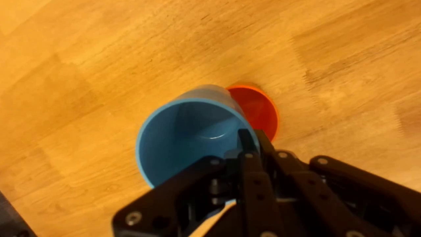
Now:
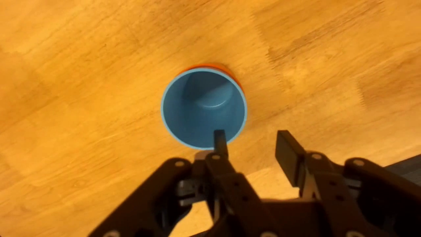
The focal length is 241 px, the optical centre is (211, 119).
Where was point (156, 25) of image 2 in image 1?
[200, 44]
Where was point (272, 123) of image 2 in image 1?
[305, 143]
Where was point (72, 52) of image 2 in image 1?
[121, 65]
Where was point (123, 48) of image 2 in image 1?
[167, 64]
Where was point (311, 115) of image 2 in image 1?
[345, 138]
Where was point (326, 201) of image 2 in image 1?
on the gripper
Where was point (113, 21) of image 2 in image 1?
[161, 39]
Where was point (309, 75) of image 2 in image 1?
[345, 98]
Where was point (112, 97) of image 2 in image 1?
[152, 108]
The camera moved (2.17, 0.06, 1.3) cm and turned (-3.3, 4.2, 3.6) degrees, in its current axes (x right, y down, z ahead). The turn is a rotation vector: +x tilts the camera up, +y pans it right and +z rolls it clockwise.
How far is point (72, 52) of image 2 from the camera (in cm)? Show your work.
Same point in image 1: (121, 65)
Lens distortion: small
Corrected for the turn = (121, 65) rotated by (3.3, -4.2, -3.6) degrees = (95, 55)
Parallax in x = 95 − 72 = 23 px
Pixels from centre = 95 − 211 = -116 px
Depth = (focal length × move right − pixels from centre × move ahead) / parallax = (241 × 2.17 − (-116) × 1.3) / 23 = (522.97 − (-150.8)) / 23 = 673.77 / 23 = 29.3 cm
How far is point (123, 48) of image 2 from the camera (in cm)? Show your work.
Same point in image 1: (167, 64)
Lens distortion: small
Corrected for the turn = (167, 64) rotated by (3.3, -4.2, -3.6) degrees = (144, 52)
Parallax in x = 144 − 123 = 21 px
Pixels from centre = 144 − 211 = -67 px
Depth = (focal length × move right − pixels from centre × move ahead) / parallax = (241 × 2.17 − (-67) × 1.3) / 21 = (522.97 − (-87.1)) / 21 = 610.07 / 21 = 29.1 cm
